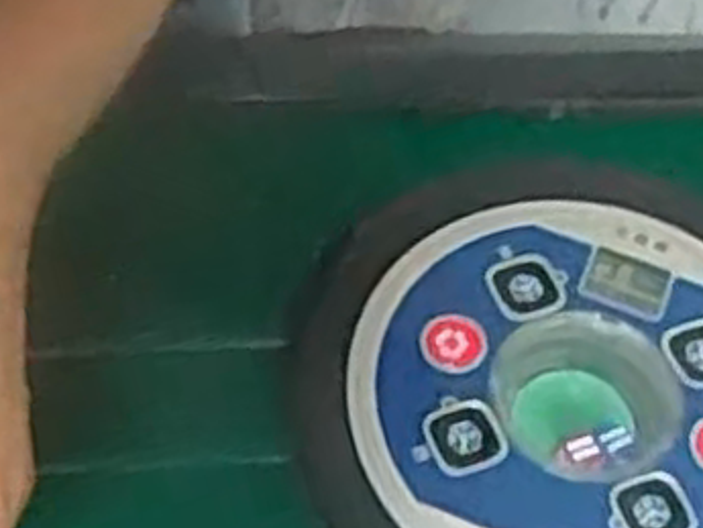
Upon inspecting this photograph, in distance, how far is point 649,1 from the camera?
107.1 centimetres

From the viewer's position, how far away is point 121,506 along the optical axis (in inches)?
19.45

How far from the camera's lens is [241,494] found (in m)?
0.498

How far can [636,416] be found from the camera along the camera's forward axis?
0.474 metres

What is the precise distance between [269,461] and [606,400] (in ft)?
0.388

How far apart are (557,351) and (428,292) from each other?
4.9cm

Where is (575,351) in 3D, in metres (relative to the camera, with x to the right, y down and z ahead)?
(0.076, 0.030, 0.487)

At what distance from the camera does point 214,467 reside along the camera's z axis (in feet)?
1.638

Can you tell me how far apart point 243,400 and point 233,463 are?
2.5 centimetres

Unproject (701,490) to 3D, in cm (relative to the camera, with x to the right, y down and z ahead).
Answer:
(11.1, 7.2, 45.2)

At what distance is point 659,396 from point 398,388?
0.087 m

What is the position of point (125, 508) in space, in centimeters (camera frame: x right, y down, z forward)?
(-7.9, 8.5, 49.4)

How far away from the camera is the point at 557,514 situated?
442 mm

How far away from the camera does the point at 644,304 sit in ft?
1.596

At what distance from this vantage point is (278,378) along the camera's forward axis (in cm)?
51.8

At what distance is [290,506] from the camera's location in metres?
0.497
